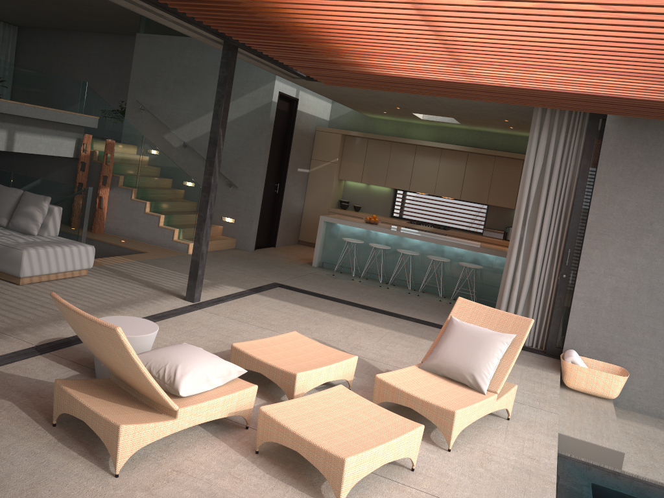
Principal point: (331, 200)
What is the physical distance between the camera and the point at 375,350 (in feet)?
19.3

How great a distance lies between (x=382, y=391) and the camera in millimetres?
4274

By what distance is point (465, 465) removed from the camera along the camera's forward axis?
375 cm

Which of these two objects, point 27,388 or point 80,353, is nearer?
point 27,388

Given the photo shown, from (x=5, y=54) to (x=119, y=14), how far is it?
591 cm

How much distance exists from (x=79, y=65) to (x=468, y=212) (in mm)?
11118

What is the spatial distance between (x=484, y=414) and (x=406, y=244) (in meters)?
5.40

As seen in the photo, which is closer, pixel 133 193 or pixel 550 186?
pixel 550 186

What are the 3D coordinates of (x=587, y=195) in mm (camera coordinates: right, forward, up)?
(2943, 6592, 62)

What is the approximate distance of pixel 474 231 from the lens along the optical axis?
38.4 ft

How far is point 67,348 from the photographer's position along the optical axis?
463cm

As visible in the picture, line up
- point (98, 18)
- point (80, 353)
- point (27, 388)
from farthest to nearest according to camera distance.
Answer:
point (98, 18), point (80, 353), point (27, 388)

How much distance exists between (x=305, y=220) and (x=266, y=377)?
26.6 feet

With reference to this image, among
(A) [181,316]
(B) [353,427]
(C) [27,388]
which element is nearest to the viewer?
(B) [353,427]

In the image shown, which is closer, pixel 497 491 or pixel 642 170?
pixel 497 491

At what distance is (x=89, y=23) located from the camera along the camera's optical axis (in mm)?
14210

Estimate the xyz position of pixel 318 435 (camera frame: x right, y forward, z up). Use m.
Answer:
(-0.08, 3.25, -1.33)

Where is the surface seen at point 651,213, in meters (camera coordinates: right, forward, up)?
(3.43, 6.15, -0.14)

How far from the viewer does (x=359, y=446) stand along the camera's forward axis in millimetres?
3184

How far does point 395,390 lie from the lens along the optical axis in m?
4.20

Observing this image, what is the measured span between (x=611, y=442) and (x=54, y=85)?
9.11m

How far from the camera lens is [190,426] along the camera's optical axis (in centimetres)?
367

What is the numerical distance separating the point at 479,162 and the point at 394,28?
770cm
